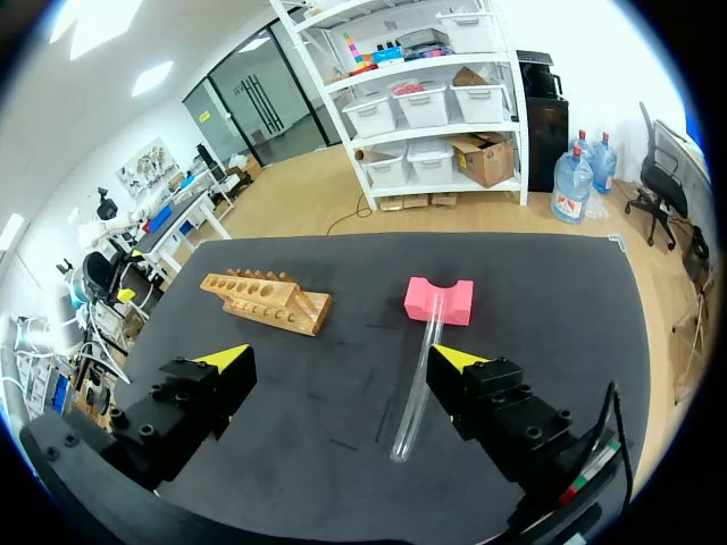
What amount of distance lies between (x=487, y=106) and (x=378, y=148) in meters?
0.910

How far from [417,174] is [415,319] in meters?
1.383

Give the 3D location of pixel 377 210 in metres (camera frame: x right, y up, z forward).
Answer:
(0.226, 0.421, 1.849)

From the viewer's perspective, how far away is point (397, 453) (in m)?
0.195

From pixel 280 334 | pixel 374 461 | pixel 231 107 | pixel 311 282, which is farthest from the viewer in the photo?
pixel 231 107

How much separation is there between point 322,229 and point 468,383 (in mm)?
1948

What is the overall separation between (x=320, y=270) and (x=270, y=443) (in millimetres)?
301

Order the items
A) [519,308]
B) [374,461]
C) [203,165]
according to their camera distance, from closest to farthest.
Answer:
[374,461]
[519,308]
[203,165]

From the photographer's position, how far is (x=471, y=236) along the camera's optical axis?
0.352m

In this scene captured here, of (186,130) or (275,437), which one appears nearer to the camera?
(275,437)

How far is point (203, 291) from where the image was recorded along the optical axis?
1.798 feet

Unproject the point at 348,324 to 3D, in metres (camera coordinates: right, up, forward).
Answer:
(-0.001, -0.085, 0.336)

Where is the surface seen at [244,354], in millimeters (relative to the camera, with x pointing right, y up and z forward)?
(-46, -40, 94)

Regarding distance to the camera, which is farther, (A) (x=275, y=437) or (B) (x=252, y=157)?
(B) (x=252, y=157)

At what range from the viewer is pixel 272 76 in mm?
2632

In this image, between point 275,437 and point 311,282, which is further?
point 311,282

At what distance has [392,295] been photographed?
0.340m

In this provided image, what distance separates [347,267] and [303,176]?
283.1 centimetres

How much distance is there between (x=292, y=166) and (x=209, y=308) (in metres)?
3.402

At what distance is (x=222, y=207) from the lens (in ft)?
11.637

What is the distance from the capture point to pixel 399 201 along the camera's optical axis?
1730 millimetres

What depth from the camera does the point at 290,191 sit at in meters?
2.801

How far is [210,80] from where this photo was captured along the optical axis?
9.085 feet
